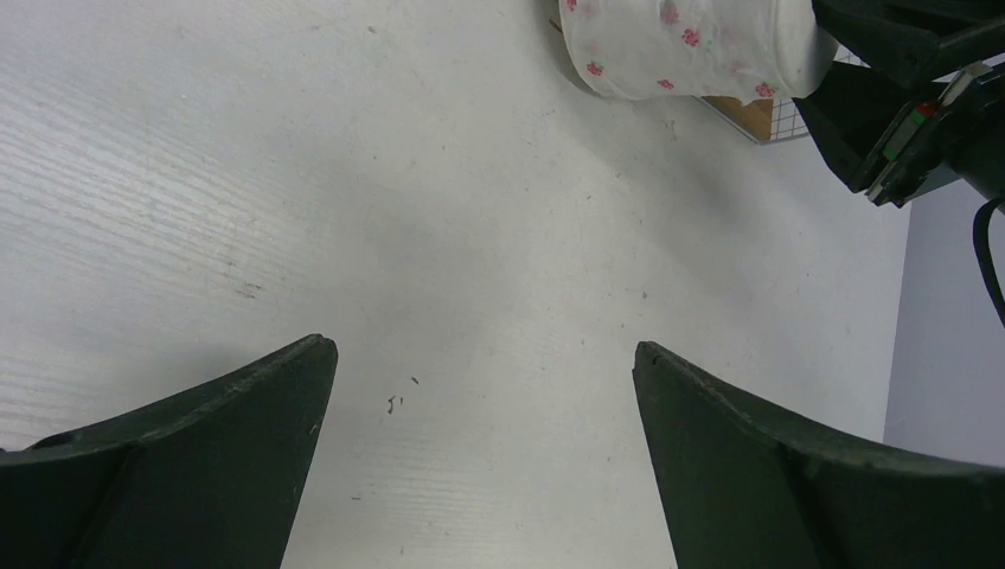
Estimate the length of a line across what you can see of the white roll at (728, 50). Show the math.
Actual size: about 13.6 cm
Edges: (569, 50), (836, 50)
Apparent size = 836 - 569 = 267 px
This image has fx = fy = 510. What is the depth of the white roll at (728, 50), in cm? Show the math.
Distance from the camera = focal length * actual size / apparent size = 510 * 13.6 / 267 = 26.0 cm
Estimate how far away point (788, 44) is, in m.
0.23
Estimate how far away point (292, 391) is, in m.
0.12
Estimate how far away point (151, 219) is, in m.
0.18
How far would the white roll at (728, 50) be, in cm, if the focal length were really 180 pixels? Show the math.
Distance from the camera = focal length * actual size / apparent size = 180 * 13.6 / 267 = 9.2 cm
